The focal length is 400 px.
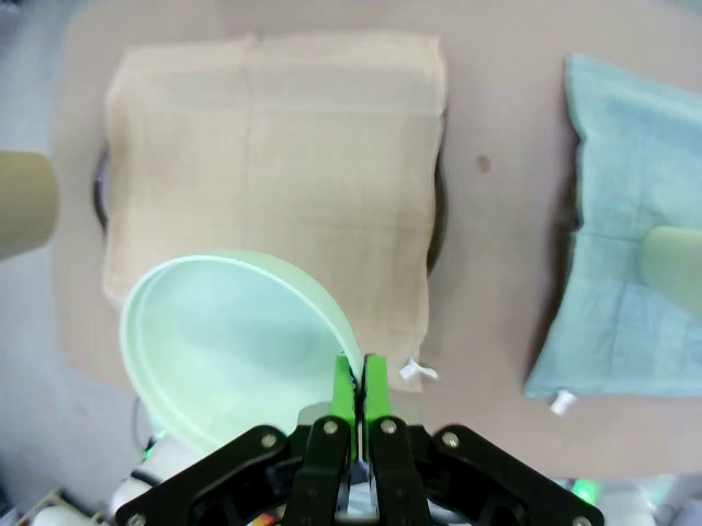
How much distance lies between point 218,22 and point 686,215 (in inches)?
22.15

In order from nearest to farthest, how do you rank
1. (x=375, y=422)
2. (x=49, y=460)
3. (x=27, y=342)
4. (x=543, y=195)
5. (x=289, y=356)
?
(x=375, y=422), (x=289, y=356), (x=543, y=195), (x=27, y=342), (x=49, y=460)

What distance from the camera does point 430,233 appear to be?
373 mm

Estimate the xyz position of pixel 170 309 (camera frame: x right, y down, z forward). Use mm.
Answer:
(-81, 17, 166)

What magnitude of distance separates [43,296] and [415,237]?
2.121m

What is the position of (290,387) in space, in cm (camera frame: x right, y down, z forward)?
(-3.0, 5.5, 18.3)

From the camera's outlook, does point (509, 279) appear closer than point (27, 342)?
Yes

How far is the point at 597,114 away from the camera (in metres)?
0.305

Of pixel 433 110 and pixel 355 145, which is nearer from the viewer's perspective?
pixel 433 110

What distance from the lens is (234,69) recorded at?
371mm

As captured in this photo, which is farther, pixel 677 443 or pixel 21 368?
pixel 21 368

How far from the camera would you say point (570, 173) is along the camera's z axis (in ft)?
1.137

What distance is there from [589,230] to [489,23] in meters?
0.228

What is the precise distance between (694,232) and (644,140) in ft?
0.372

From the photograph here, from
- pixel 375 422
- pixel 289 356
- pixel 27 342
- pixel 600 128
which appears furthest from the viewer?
pixel 27 342

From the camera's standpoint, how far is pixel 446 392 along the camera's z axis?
1.378 feet

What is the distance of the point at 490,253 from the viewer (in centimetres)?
38.0

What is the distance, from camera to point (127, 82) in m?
0.401

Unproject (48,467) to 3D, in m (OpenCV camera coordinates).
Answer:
(-2.281, 1.473, 2.105)

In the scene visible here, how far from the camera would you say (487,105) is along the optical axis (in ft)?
1.152

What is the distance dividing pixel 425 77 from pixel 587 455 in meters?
0.472

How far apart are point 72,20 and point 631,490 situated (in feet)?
4.053

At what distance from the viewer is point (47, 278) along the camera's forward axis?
1621mm
